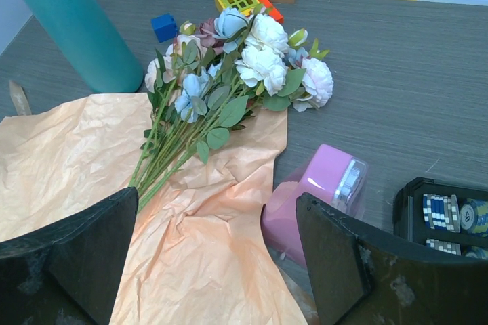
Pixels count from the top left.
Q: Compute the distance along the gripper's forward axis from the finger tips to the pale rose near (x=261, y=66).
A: 26.4 cm
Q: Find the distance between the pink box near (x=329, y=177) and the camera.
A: 20.6 cm
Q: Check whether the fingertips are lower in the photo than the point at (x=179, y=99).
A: Yes
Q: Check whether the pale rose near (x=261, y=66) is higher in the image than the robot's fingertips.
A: Yes
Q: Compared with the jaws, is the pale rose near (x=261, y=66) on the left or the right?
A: Right
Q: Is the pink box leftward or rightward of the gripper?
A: Right
